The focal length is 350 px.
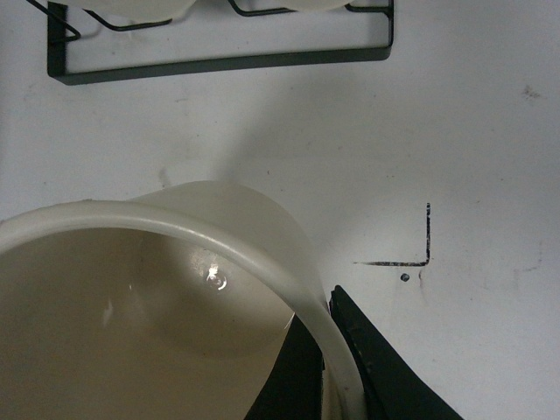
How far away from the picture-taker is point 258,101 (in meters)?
0.22

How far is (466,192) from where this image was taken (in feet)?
0.65

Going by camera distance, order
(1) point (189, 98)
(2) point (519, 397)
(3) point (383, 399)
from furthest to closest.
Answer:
(1) point (189, 98) → (2) point (519, 397) → (3) point (383, 399)

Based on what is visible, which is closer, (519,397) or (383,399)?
(383,399)

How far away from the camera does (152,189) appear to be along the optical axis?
0.771ft

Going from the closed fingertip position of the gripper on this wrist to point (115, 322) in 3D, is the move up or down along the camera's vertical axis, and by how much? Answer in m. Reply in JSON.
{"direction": "down", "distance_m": 0.022}

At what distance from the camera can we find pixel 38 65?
25.7 cm

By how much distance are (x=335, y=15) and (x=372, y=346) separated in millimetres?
206

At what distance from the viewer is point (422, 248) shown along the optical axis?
20.3 cm

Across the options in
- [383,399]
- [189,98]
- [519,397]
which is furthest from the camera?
[189,98]

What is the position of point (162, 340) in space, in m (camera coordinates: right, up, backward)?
(-0.051, -0.055, -0.151)

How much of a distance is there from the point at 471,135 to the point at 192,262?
0.17 m

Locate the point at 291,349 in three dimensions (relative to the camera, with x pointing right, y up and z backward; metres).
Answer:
(0.002, -0.028, -0.072)

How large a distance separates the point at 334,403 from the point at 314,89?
0.617 feet

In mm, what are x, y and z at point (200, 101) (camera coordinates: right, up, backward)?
(-53, 76, -232)

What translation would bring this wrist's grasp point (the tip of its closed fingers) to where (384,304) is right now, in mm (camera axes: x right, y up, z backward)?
(54, -31, -105)

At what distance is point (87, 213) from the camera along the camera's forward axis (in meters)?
0.06

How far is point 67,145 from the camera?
0.25 m

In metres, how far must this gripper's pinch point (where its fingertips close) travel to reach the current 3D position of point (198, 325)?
0.08

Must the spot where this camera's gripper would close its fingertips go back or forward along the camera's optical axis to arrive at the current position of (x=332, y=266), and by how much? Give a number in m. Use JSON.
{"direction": "forward", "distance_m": 0.111}

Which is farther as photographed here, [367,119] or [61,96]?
[61,96]

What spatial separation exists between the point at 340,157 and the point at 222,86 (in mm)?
91

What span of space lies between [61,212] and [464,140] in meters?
0.20

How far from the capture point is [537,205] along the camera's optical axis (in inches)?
7.57

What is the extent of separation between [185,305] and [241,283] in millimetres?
27

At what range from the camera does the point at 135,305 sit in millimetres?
150

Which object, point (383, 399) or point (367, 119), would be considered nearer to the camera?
point (383, 399)
